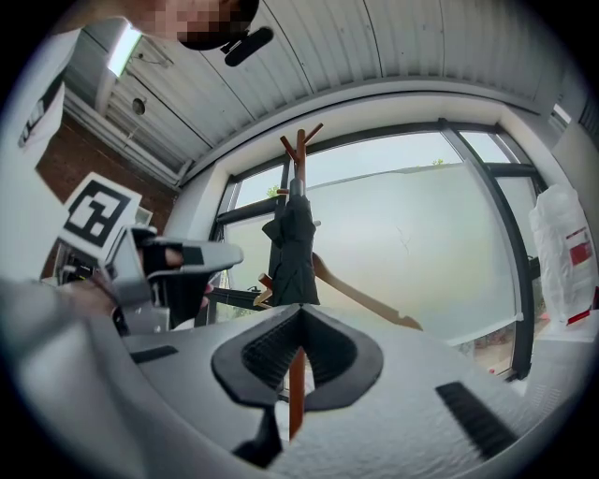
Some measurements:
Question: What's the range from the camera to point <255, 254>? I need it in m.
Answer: 1.321 m

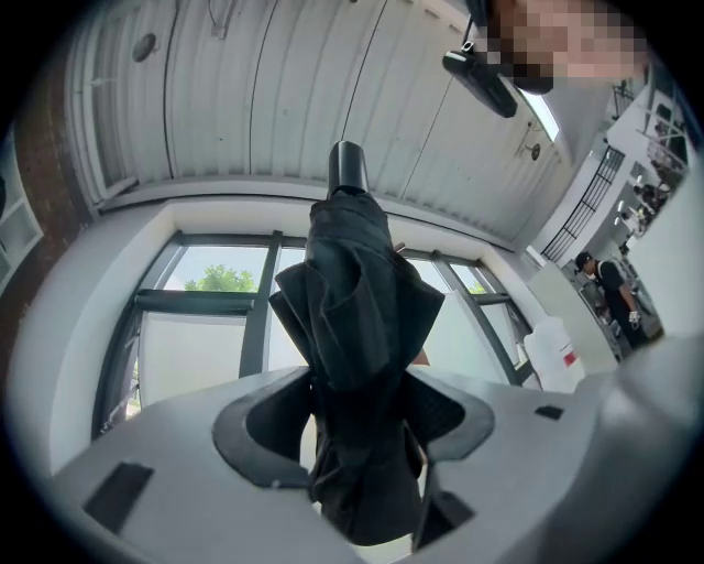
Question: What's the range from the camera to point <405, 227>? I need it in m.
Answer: 1.551 m

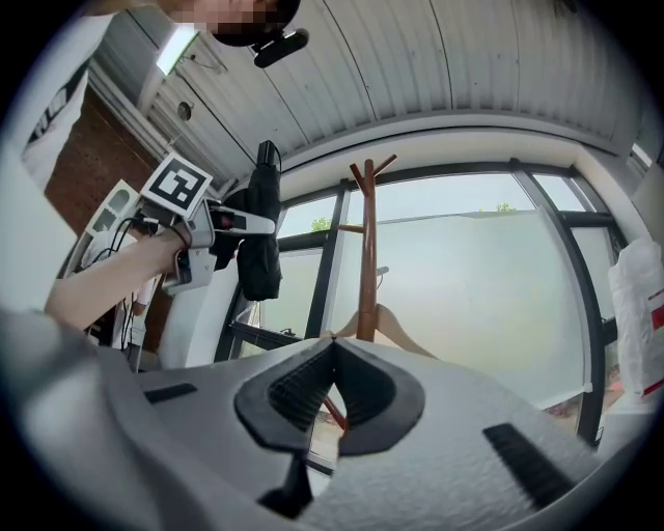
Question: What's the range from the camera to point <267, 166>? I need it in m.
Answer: 0.260 m

